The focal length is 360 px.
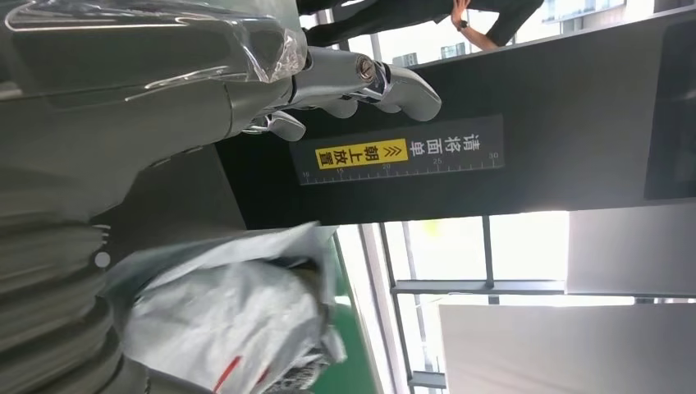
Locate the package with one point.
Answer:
[221,320]

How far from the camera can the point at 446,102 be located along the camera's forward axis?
28.7 cm

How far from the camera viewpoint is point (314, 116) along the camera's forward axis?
33.3 centimetres
